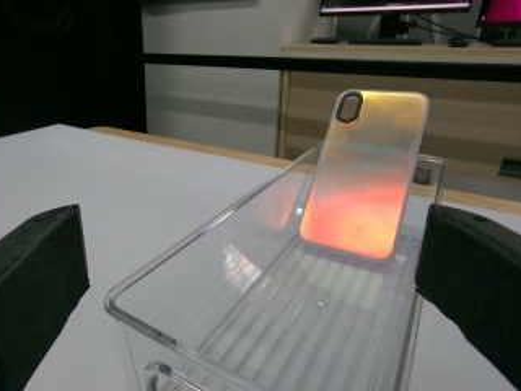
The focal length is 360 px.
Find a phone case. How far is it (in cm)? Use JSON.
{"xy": [370, 152], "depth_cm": 28.5}
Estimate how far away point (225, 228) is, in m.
0.193
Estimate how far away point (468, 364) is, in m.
0.183
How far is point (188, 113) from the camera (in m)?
1.760
